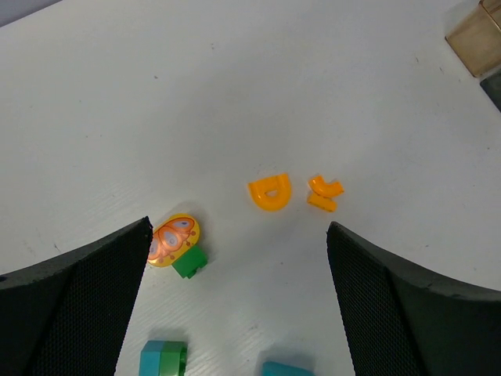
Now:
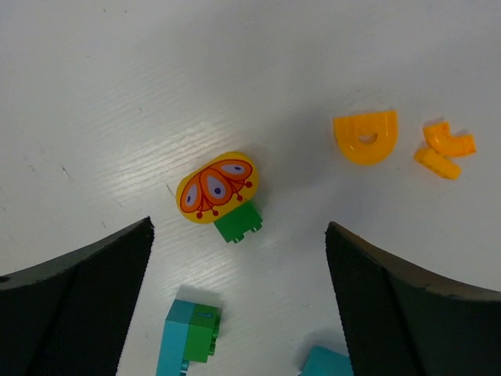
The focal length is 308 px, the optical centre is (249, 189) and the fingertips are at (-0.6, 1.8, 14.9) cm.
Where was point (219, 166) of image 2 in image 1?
[171, 223]
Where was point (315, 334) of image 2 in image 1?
[266, 352]
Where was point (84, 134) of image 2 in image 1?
[71, 219]
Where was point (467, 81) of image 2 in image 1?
[327, 150]
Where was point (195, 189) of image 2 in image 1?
[156, 242]
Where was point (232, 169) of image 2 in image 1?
[181, 224]
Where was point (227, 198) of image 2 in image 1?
[179, 245]
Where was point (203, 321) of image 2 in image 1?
[172, 347]
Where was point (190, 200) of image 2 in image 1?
[153, 250]
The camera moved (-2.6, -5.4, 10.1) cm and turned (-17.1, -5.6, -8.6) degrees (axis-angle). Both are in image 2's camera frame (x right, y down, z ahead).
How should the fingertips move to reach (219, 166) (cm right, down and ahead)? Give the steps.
In image 1: (171, 223)
Lens distortion: small
Without the rotation = (171, 223) rotated by (17.1, 5.6, 8.6) degrees = (204, 121)
Shift in y = 121 − 166 = -45 px
Pixels from centre = 121 − 189 = -68 px
Depth = (focal length × move down − pixels from centre × move ahead) ÷ shift = (308 × (-5.4) − (-68) × 10.1) ÷ (-45) = (-1663.2 − (-686.8)) ÷ (-45) = -976.4 ÷ (-45) = 21.7 cm
Right of the camera = (x − centre x) × depth ÷ focal length = (219 − 249) × 21.7 ÷ 308 = -2.1 cm
Down from the camera = (y − centre y) × depth ÷ focal length = (166 − 189) × 21.7 ÷ 308 = -1.6 cm
Offset = (right, down, depth) − fingertips = (-2.1, -1.6, 21.7) − (-0.6, 1.8, 14.9) = (-1.5, -3.4, 6.8) cm
Between the fingers? no
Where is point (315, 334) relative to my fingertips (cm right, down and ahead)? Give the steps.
In image 1: (266, 352)
Lens distortion: small
Without the rotation = (266, 352) rotated by (17.1, 5.6, 8.6) degrees = (277, 251)
Shift in y = 251 − 334 = -83 px
Pixels from centre = 251 − 189 = 62 px
Depth = (focal length × move down − pixels from centre × move ahead) ÷ shift = (308 × (-5.4) − 62 × 10.1) ÷ (-83) = (-1663.2 − 626.2) ÷ (-83) = -2289.4 ÷ (-83) = 27.6 cm
Right of the camera = (x − centre x) × depth ÷ focal length = (315 − 249) × 27.6 ÷ 308 = 5.9 cm
Down from the camera = (y − centre y) × depth ÷ focal length = (334 − 189) × 27.6 ÷ 308 = 13.0 cm
Offset = (right, down, depth) − fingertips = (5.9, 13.0, 27.6) − (-0.6, 1.8, 14.9) = (6.5, 11.2, 12.7) cm
Between the fingers? no
